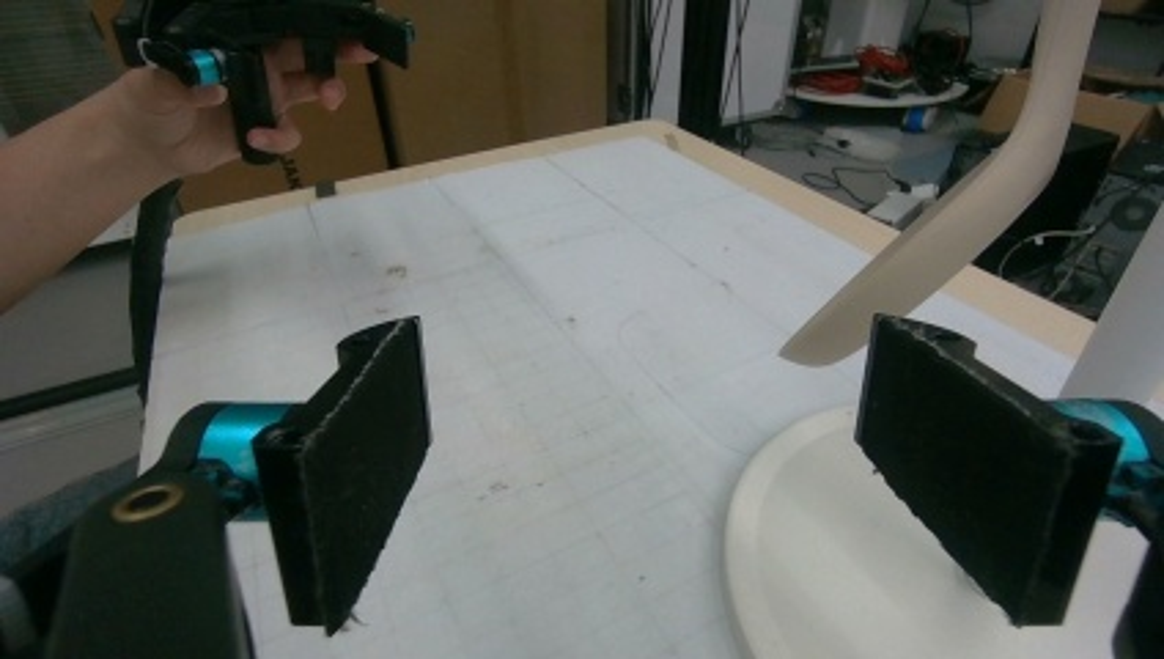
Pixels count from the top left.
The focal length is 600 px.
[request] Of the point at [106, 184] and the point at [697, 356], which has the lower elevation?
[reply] the point at [697, 356]
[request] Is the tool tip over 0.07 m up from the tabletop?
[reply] yep
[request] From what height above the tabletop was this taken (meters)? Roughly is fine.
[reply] 0.23 m
